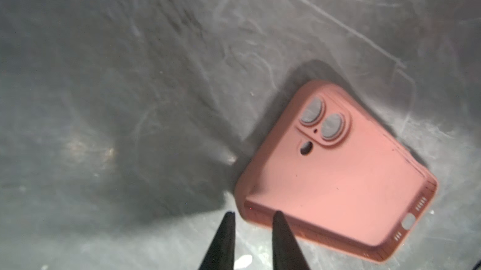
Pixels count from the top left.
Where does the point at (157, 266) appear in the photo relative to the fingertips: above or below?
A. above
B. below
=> B.
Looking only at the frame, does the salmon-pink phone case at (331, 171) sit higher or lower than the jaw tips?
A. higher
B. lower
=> A.
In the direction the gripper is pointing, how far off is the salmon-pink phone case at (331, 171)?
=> 3.0 cm
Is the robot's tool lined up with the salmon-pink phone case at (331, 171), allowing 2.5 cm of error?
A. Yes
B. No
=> B.
